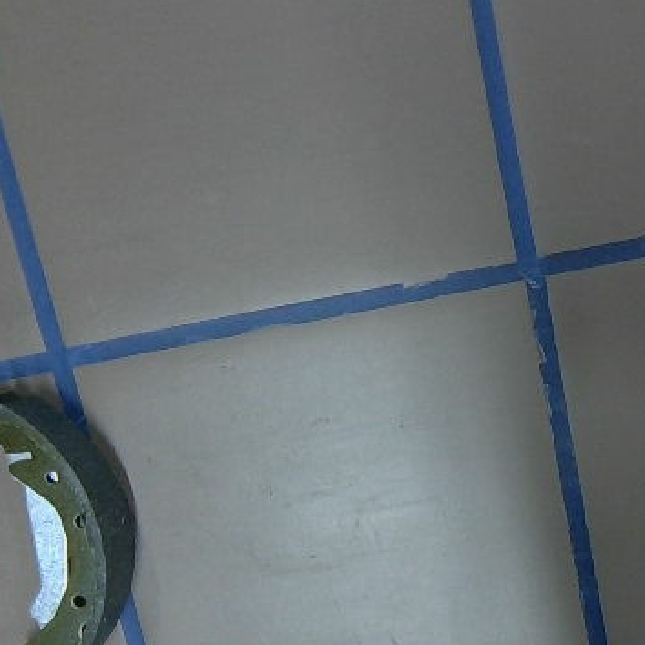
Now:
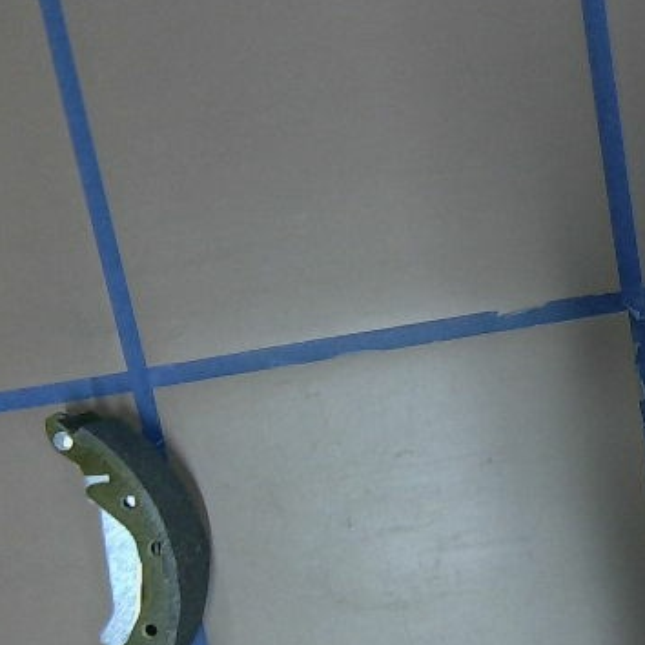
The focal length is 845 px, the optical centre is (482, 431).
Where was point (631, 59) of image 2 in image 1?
[517, 44]
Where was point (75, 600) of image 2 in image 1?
[3, 578]
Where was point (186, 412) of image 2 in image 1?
[106, 390]
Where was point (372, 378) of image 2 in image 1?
[287, 350]
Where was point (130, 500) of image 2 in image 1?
[53, 475]
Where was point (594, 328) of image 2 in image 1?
[495, 297]
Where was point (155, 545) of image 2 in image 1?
[80, 518]
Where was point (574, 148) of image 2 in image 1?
[468, 128]
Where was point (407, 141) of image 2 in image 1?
[310, 124]
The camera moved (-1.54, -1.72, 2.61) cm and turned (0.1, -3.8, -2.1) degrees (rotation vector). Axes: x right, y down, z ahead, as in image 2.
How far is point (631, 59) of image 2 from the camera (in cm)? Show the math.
In image 1: (517, 44)
Lens distortion: small
Corrected for the turn = (517, 44) rotated by (-0.1, 3.8, 2.1) degrees = (588, 46)
Disparity in x = 588 - 631 = -43 px
Pixels from centre = 588 - 482 = 106 px
Depth = (focal length * move right - pixels from centre * move ahead) / disparity = (845 * (-1.54) - 106 * 2.61) / (-43) = (-1301.3 - 276.66) / (-43) = -1577.96 / (-43) = 36.7 cm
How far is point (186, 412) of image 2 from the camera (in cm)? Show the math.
In image 1: (106, 390)
Lens distortion: small
Corrected for the turn = (106, 390) rotated by (-0.1, 3.8, 2.1) degrees = (173, 380)
Disparity in y = 380 - 412 = -32 px
Pixels from centre = 380 - 431 = -51 px
Depth = (focal length * move down - pixels from centre * move ahead) / disparity = (845 * (-1.72) - (-51) * 2.61) / (-32) = (-1453.4 - (-133.11)) / (-32) = -1320.29 / (-32) = 41.3 cm
